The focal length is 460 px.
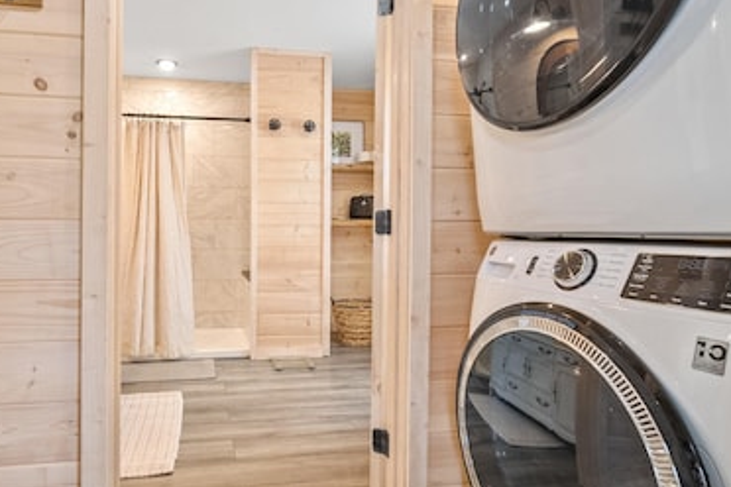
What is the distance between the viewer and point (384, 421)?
5.16 ft

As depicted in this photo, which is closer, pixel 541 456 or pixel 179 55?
pixel 541 456

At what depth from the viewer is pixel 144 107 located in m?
3.44

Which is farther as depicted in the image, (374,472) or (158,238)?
(158,238)

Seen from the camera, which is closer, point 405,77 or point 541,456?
point 541,456

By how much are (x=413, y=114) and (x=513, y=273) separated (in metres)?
0.61

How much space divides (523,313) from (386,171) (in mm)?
729

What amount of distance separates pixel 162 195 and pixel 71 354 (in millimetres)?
2197

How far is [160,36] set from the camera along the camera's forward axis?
2.70 meters

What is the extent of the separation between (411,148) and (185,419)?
5.64ft

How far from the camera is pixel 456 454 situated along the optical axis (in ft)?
5.03

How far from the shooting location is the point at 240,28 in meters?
2.73

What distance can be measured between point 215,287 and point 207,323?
31 cm

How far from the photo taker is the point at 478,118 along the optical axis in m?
1.15

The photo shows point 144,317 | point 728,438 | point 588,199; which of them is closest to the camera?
point 728,438

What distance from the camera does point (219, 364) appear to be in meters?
3.06

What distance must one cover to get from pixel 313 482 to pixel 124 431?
92cm

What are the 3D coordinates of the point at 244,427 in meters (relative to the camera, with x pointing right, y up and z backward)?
(-0.60, -0.88, -2.16)

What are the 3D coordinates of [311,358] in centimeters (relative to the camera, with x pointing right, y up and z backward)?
(-42, -81, -329)

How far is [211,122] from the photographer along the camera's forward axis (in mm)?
3659

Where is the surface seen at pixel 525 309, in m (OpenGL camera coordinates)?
(0.28, -0.12, -0.95)

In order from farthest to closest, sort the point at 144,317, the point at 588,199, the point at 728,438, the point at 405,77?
the point at 144,317 > the point at 405,77 > the point at 588,199 > the point at 728,438

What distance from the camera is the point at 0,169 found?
101 cm
